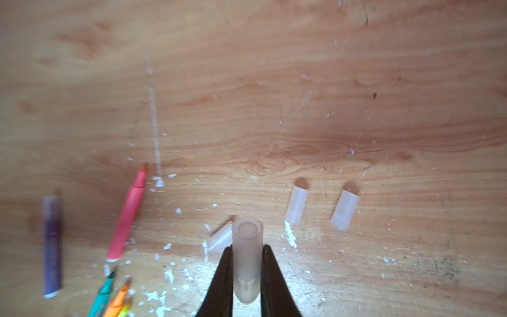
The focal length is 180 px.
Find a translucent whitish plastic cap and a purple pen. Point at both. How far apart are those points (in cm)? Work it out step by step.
Translucent whitish plastic cap: at (349, 199), depth ≈ 17.3 cm
Purple pen: at (51, 215), depth ≈ 26.7 cm
Difference across the image ≈ 39.6 cm
Depth difference = 26.7 − 17.3 = 9.4 cm
Distance = √(difference across the image² + depth difference²) = √(39.6² + 9.4²) = 40.7 cm
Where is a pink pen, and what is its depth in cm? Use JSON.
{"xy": [134, 196], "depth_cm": 23.1}
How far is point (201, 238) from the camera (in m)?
0.22
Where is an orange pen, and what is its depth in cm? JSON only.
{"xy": [113, 305], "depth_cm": 22.6}
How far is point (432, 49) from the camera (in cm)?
17.4
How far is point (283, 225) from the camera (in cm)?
19.5
